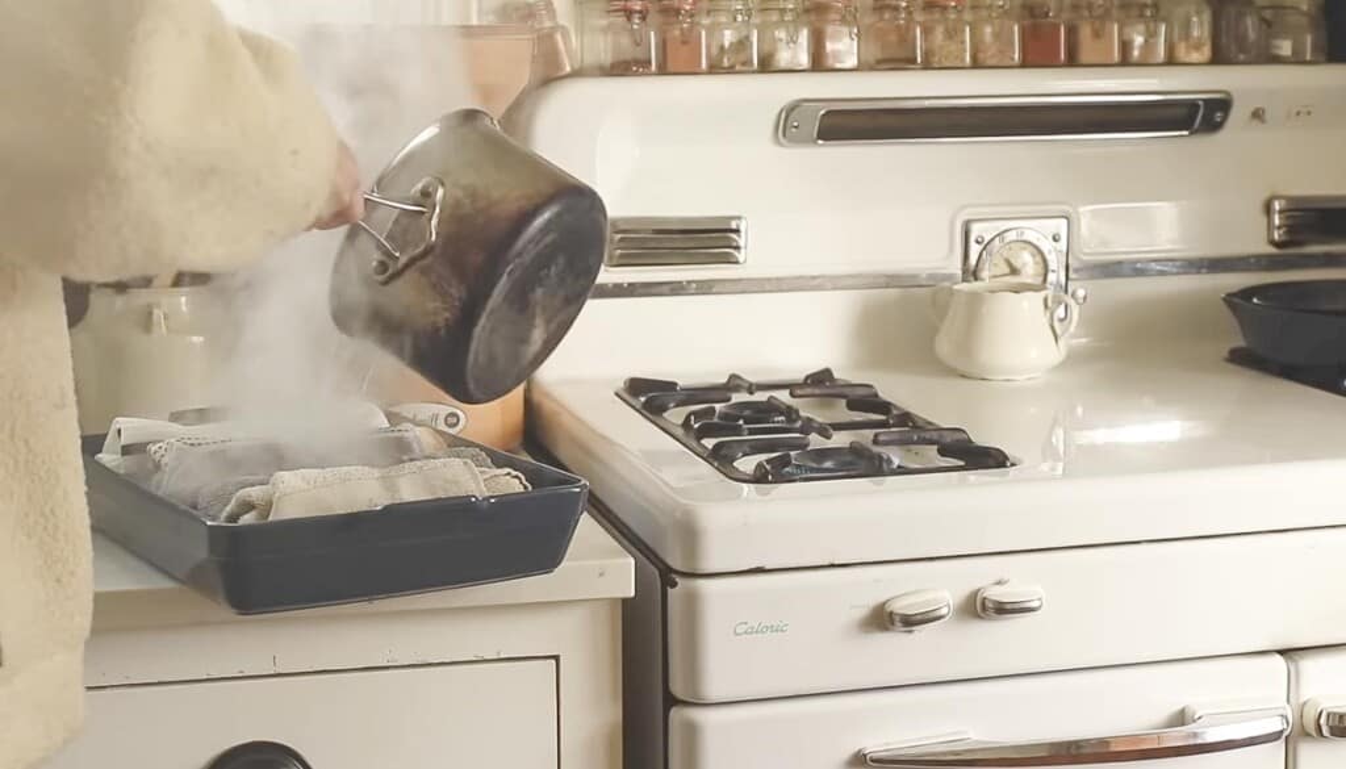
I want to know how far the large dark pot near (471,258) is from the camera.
6.1 feet, roughly.
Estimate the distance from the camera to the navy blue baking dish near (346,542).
6.2 feet from the camera.
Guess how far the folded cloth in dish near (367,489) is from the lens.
Roughly 6.4 feet.
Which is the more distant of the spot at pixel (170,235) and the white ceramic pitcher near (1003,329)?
The white ceramic pitcher near (1003,329).
